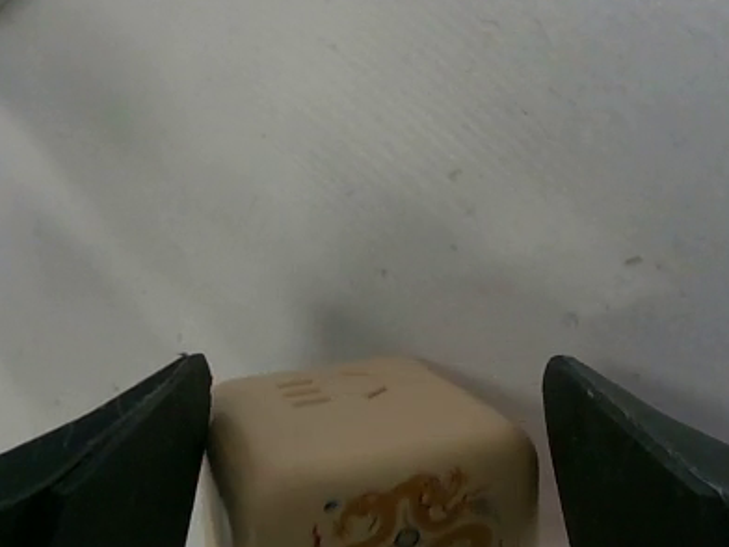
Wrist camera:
Estimate depth: the spot at (x=510, y=361). Say it as you would aloud.
seventeen centimetres
How far off is the spot at (x=289, y=399) from the spot at (x=283, y=246)? Say it as you would aloud.
six centimetres
In three-dimensional space, how far apart are the spot at (x=357, y=41) and the spot at (x=510, y=361)? Say it as you would aloud.
eight centimetres
